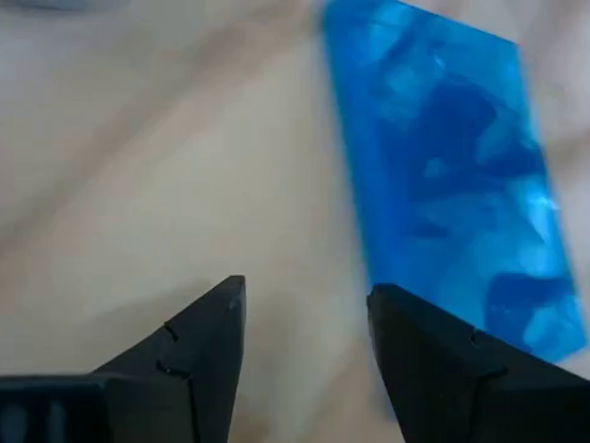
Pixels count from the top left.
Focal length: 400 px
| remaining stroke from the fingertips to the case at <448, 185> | 11.5 cm. |
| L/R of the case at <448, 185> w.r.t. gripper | Right. |
